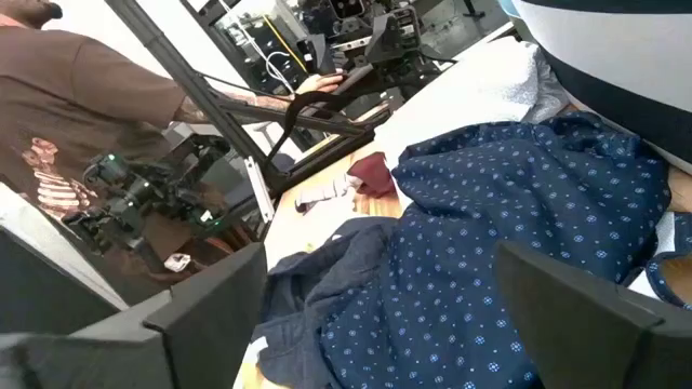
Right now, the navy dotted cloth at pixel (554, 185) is 16.9 cm from the gripper tips.
